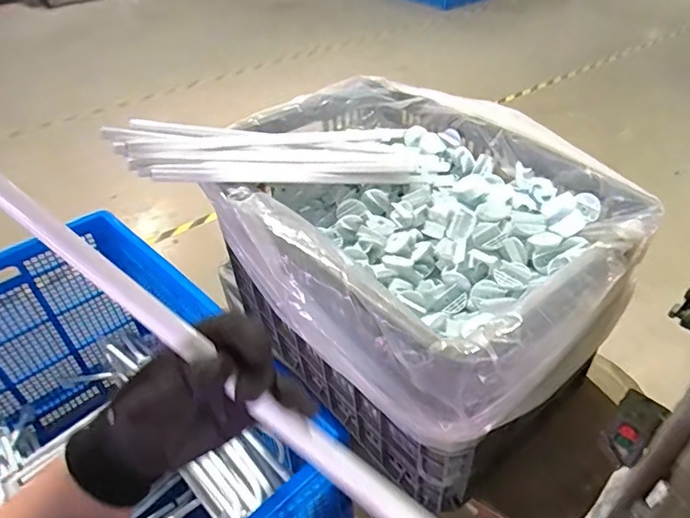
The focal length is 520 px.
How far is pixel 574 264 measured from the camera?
2.026ft

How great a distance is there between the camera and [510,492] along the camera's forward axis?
985 mm

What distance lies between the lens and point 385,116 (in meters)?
1.078

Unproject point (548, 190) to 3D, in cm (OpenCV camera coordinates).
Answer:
(33.1, -11.1, 82.0)

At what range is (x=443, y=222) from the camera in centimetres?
83.5

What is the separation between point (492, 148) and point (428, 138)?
0.486 ft

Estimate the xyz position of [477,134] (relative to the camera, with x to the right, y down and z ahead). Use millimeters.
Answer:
(251, -235, 965)

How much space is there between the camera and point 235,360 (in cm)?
31.2

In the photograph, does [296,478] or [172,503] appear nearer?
[296,478]

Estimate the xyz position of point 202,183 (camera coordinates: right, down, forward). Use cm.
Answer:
(-21.2, -11.4, 79.5)

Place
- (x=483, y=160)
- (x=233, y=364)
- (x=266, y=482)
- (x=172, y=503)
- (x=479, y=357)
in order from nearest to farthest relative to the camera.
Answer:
(x=233, y=364)
(x=479, y=357)
(x=483, y=160)
(x=266, y=482)
(x=172, y=503)

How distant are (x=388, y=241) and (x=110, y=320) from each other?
1.156 meters

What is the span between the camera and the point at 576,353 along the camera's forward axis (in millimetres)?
672

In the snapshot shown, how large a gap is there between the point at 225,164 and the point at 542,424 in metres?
0.653

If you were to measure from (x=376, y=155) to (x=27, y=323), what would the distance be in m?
1.128

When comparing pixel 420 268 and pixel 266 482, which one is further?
pixel 266 482

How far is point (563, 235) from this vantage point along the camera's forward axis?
75.1 centimetres

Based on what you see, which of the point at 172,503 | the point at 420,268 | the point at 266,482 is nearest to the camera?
the point at 420,268

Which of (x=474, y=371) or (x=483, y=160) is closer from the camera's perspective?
(x=474, y=371)

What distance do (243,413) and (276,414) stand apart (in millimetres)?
40

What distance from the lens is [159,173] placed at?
770mm

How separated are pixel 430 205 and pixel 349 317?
12.52 inches

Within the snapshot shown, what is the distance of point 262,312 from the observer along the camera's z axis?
1.021 meters
